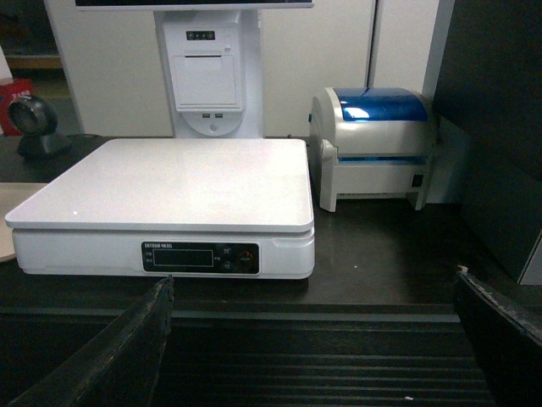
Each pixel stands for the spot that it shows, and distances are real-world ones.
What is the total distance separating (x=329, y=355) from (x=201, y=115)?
472mm

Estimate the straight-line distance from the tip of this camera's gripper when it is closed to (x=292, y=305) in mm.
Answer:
296

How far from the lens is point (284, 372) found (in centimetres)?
43.1

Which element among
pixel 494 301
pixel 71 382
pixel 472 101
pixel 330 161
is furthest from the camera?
pixel 330 161

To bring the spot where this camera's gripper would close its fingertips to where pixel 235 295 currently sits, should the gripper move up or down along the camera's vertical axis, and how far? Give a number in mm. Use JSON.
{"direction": "down", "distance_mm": 74}

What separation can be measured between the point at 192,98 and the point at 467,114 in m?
0.437

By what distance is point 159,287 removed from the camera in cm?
9.2

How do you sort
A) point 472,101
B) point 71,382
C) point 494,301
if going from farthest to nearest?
point 472,101 → point 494,301 → point 71,382

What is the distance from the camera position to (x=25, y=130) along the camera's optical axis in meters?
0.762

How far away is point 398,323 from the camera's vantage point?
397 millimetres

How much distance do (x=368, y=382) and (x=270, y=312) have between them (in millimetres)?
172

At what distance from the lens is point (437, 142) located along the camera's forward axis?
1.687ft

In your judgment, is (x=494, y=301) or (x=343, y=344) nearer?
(x=494, y=301)

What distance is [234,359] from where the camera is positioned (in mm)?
423

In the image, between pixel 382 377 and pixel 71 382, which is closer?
pixel 71 382

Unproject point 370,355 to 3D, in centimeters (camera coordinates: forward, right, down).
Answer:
(42.0, 11.5, 17.7)

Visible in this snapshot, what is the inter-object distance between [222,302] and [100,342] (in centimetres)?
32.1

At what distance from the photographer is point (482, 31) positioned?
0.382 m

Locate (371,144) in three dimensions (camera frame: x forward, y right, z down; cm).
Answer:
(49.9, 13.7, -9.8)

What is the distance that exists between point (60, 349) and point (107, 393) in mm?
439

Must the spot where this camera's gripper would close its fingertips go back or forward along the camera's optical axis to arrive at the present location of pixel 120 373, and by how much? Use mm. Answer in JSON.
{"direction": "back", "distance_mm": 31}

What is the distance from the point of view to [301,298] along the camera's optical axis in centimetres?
39.1

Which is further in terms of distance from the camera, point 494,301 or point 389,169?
point 389,169

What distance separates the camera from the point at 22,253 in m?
0.392

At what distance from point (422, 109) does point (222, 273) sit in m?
0.372

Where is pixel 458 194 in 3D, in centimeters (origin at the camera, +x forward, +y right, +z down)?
(55.8, 29.7, -2.8)

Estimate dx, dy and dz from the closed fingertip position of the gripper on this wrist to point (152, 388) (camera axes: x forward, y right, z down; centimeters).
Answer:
(-1.5, -4.1, 2.2)
